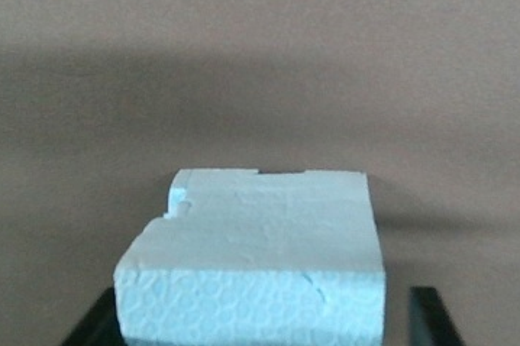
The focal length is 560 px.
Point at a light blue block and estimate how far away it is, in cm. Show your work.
Pixel: (252, 288)
Edge pixels: (119, 315), (383, 315)
Apparent span = 383 − 119 = 264 px
Physical span ≈ 5.6 cm
Distance from the camera = focal length × physical span ÷ apparent span = 560 × 5.6 ÷ 264 = 11.9 cm
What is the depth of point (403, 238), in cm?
18.3
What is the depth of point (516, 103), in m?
0.171
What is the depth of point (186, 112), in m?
0.174
